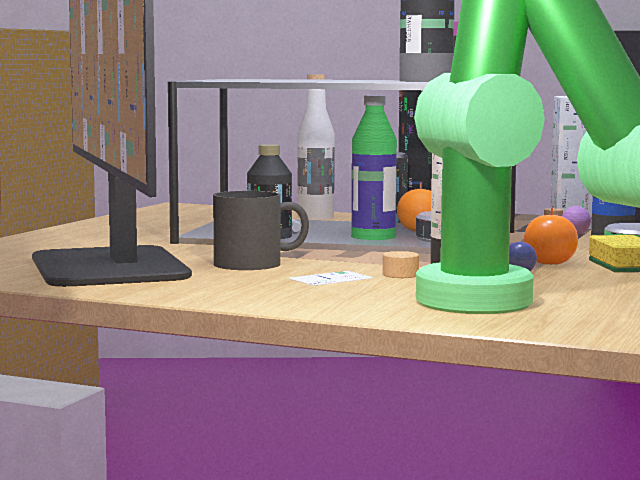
range the card at column 330, row 278 to the ball at column 522, row 255: 0.23 metres
dist the spot at column 463, row 297 to the sponge at column 616, row 252: 0.32 metres
the mug at column 251, row 229 depth beyond the spot at column 628, row 182: 0.28 metres
the ball at column 522, row 255 depth (from camera): 1.42 metres
the card at column 330, row 278 distance from viewpoint: 1.41 metres
the sponge at column 616, row 252 depth (from camera): 1.46 metres
the spot at column 508, row 232 depth value: 1.25 metres
sensor-to-spot at column 39, row 26 distance: 4.38 metres
